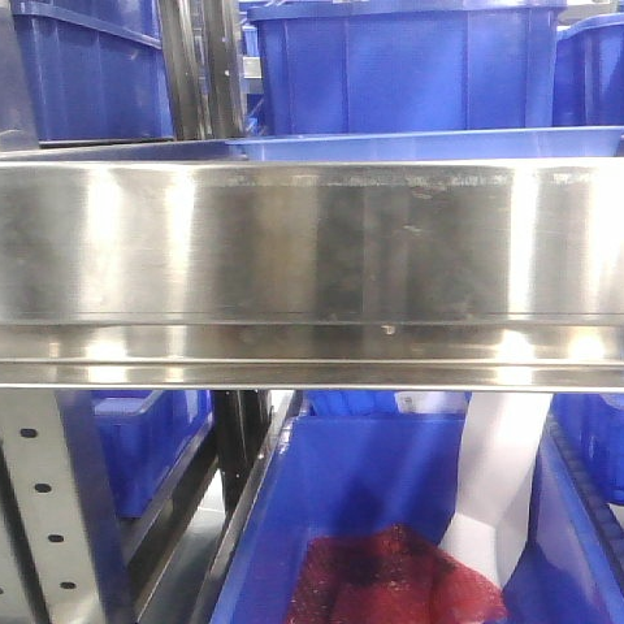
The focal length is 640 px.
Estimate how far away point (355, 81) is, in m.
0.737
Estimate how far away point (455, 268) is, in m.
0.267
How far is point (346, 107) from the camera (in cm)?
73.8
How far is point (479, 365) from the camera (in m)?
0.308
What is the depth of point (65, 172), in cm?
26.3
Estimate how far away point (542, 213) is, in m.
0.259
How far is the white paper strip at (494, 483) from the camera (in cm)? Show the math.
Opposite edges: (456, 476), (533, 490)
Physical size ≈ 10.8 cm
Size in the image = √((533 − 456)² + (490 − 476)²) = 78 px
Depth = focal length × physical size ÷ size in the image = 640 × 10.8 ÷ 78 = 88.6 cm
